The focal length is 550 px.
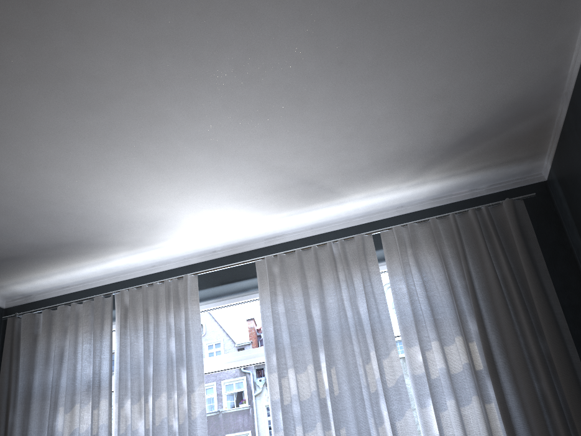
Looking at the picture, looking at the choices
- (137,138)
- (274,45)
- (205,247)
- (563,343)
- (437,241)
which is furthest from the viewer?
(205,247)

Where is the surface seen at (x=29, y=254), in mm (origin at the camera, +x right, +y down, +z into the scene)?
(-1831, 253, 3849)

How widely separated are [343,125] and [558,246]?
1.68 metres

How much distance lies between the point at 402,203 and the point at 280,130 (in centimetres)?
131

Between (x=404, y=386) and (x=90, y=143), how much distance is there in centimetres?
225

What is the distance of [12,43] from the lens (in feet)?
7.29

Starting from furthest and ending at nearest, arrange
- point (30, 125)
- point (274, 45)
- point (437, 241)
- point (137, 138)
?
point (437, 241), point (137, 138), point (30, 125), point (274, 45)

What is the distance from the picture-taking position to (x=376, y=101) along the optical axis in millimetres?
2851

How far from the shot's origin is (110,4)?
2118 millimetres

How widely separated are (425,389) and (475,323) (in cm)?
50

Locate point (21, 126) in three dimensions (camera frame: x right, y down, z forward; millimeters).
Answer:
(-1303, -442, 2668)

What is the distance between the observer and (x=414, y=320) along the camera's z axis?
3.38 meters

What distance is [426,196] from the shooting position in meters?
3.85

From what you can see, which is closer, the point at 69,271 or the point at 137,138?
the point at 137,138

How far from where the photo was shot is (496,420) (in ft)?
9.93

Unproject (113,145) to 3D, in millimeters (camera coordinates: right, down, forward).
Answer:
(-928, -381, 2888)

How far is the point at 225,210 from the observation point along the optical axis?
3.66m

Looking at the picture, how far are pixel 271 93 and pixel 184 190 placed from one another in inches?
38.4

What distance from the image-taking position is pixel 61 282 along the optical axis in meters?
4.35

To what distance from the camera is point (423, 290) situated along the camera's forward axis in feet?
11.4

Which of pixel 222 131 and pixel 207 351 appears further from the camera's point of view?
pixel 207 351

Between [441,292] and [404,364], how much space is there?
61 centimetres

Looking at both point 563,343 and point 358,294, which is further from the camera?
point 358,294
